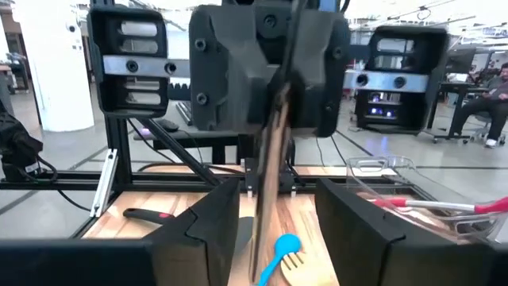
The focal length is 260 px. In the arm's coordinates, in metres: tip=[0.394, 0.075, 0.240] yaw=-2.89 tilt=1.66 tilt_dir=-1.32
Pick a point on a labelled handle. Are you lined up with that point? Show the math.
Labelled handle: pixel (154, 217)
Where the gripper would land, going straight down: (279, 187)
Offset right in the picture ≈ -0.194 m
Offset up in the picture ≈ 0.336 m (measured in the arm's xy plane; from this camera angle, the point appears below the landing spot)
Picture right, in the arm's axes = (cos(yaw), sin(yaw)) = (cos(-2.89), sin(-2.89)) = (-0.969, -0.249)
Picture up, in the arm's axes = (-sin(yaw), cos(yaw)) = (0.249, -0.969)
Move = offset right × picture right + offset up × picture up = -0.194 × (-0.969, -0.249) + 0.336 × (0.249, -0.969) = (0.272, -0.277) m
Target = tip + move = (0.394, 0.075) + (0.272, -0.277) = (0.666, -0.202) m
Length of the move = √(0.272² + (-0.277)²) = 0.388 m
Lined up (within 0.02 m)? 0.388 ≥ 0.02, so no
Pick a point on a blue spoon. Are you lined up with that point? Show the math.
Blue spoon: pixel (288, 245)
Where the gripper would land, going straight down: (279, 187)
Offset right in the picture ≈ 0.055 m
Offset up in the picture ≈ 0.284 m (measured in the arm's xy plane; from this camera angle, the point appears below the landing spot)
Picture right, in the arm's axes = (cos(yaw), sin(yaw)) = (cos(-2.89), sin(-2.89)) = (-0.969, -0.249)
Picture up, in the arm's axes = (-sin(yaw), cos(yaw)) = (0.249, -0.969)
Move = offset right × picture right + offset up × picture up = 0.055 × (-0.969, -0.249) + 0.284 × (0.249, -0.969) = (0.017, -0.289) m
Target = tip + move = (0.394, 0.075) + (0.017, -0.289) = (0.411, -0.214) m
Length of the move = √(0.017² + (-0.289)²) = 0.289 m
Lined up (within 0.02 m)? 0.289 ≥ 0.02, so no
